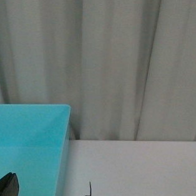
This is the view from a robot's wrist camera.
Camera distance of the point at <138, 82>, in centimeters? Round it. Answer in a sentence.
Its depth is about 50 cm.

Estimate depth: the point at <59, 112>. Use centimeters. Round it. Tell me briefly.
49 cm.

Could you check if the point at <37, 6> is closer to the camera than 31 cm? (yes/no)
No

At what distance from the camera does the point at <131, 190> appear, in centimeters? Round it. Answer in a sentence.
The camera is 43 cm from the point at <131, 190>.

